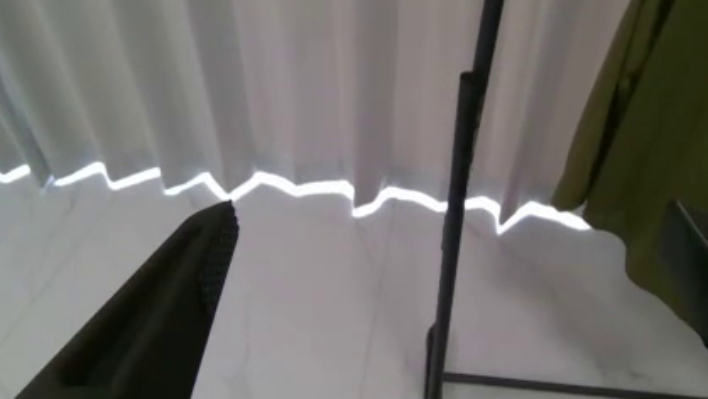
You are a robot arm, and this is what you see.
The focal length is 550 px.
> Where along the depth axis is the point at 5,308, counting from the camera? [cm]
The camera is 132.5 centimetres from the point at 5,308.
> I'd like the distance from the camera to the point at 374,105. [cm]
143.1 centimetres from the camera.
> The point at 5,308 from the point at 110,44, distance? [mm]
Straight line: 678 millimetres.
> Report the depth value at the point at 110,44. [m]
Close to 1.425 metres.
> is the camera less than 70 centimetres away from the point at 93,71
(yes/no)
No
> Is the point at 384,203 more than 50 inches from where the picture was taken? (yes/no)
Yes
